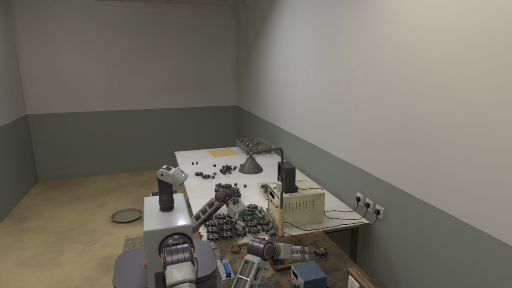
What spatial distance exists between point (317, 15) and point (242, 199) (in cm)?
179.6

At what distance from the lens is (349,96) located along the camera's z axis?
2.707 meters

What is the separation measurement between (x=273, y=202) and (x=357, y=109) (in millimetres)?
964

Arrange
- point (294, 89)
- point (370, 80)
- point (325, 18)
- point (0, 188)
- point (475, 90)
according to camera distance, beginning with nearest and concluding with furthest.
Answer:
point (475, 90) < point (370, 80) < point (325, 18) < point (294, 89) < point (0, 188)

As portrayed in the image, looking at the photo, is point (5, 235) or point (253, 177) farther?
point (5, 235)

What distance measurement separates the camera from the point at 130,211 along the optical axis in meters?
4.400

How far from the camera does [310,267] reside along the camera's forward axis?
1.772 m

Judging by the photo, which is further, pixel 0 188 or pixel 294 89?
pixel 0 188

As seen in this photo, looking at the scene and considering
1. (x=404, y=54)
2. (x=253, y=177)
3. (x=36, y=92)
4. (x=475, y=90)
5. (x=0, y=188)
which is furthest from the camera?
(x=36, y=92)

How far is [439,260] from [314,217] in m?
0.813

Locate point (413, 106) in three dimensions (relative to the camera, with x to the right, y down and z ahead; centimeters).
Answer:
(95.5, -22.7, 205.7)

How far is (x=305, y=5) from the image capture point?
331.9cm

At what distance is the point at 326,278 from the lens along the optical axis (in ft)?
5.581

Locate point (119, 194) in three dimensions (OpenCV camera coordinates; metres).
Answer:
(-2.003, 0.741, 4.980)

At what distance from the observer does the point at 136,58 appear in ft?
18.245

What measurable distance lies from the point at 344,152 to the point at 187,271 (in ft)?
6.417

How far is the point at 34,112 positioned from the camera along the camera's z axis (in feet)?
17.401

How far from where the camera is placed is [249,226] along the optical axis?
2.390 metres

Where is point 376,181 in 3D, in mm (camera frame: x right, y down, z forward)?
(873, 272, 2457)

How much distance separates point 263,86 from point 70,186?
3388mm

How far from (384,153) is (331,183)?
82.3cm

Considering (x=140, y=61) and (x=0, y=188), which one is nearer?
(x=0, y=188)

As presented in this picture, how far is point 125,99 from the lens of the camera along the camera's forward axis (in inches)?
222.69
